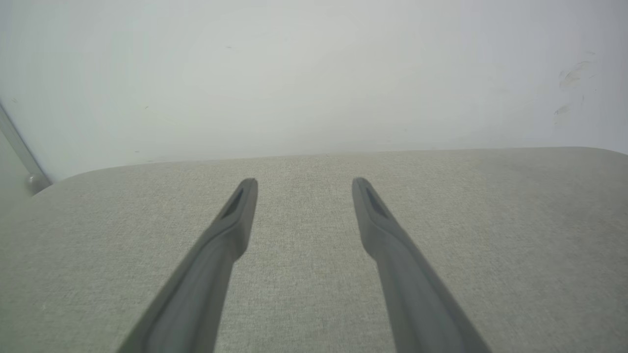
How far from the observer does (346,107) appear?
1.889 ft

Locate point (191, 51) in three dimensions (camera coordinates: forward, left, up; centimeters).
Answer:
(49.8, 25.8, 24.8)

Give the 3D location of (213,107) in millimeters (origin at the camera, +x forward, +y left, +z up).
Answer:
(562, 235, 143)

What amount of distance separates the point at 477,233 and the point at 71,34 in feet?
2.58

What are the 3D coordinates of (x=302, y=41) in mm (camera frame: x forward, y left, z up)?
(501, 23, 266)

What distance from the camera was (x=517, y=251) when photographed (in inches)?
8.83

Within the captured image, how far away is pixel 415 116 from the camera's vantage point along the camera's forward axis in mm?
600

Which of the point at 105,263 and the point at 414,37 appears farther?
the point at 414,37

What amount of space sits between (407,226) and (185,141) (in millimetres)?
565

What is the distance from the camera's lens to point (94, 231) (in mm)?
258

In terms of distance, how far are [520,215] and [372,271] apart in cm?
19.7

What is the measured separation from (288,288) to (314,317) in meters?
0.03

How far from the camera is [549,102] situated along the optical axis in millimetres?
608

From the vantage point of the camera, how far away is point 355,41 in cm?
50.6

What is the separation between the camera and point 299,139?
611 millimetres

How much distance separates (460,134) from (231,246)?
70.9 centimetres

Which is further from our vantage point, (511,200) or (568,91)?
(568,91)

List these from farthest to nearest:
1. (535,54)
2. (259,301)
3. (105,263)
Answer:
(535,54)
(105,263)
(259,301)

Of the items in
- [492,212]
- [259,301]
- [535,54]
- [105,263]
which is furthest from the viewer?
[535,54]

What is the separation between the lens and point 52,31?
458 mm

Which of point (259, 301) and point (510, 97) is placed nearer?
point (259, 301)

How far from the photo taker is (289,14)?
1.555 ft

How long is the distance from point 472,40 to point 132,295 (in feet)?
2.35
